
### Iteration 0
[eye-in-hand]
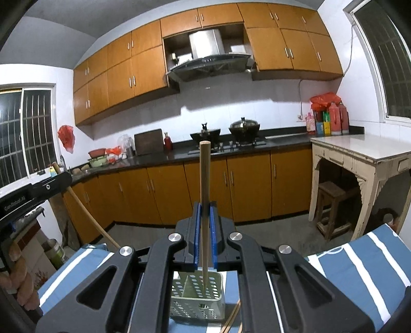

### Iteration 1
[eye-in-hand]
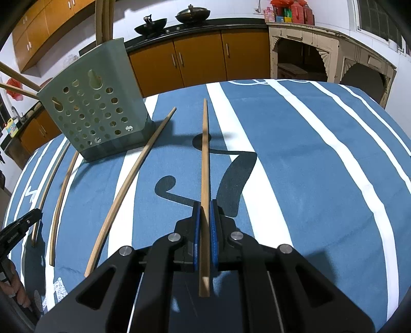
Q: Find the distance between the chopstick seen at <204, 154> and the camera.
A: 0.17 meters
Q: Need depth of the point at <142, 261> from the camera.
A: 0.07 meters
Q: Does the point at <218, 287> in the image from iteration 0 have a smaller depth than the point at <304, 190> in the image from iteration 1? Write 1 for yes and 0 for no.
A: 0
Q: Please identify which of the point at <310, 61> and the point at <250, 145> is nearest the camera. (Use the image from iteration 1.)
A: the point at <250, 145>
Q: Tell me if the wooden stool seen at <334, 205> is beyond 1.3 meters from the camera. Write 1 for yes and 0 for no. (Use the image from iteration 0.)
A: 0
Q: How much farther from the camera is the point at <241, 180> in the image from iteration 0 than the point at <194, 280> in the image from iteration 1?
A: 1.28 meters
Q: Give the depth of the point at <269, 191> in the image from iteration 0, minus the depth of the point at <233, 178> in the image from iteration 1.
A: 1.21 meters
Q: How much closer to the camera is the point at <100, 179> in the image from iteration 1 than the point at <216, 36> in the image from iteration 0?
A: 1.10 meters
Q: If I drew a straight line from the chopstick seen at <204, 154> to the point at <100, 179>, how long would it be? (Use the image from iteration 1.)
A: 0.14 meters
